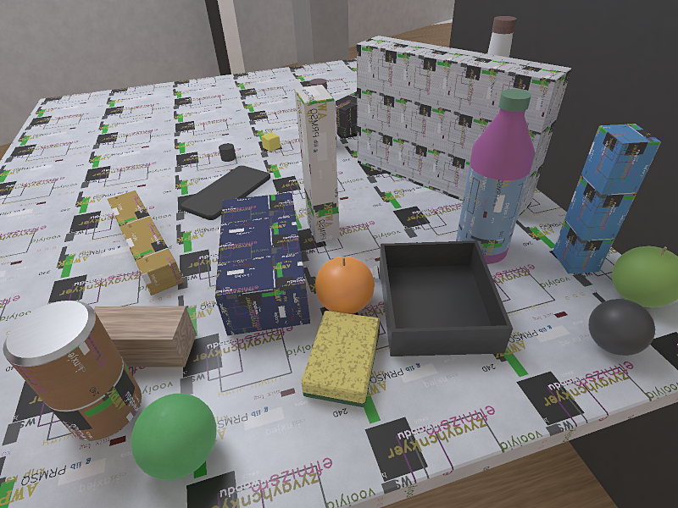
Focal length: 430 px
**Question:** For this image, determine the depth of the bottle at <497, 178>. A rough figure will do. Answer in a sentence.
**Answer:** I'd say 48 cm.

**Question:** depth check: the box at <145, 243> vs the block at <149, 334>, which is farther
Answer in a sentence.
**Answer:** The box sits farther back.

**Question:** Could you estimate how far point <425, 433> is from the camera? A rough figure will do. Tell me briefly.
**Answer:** About 39 cm.

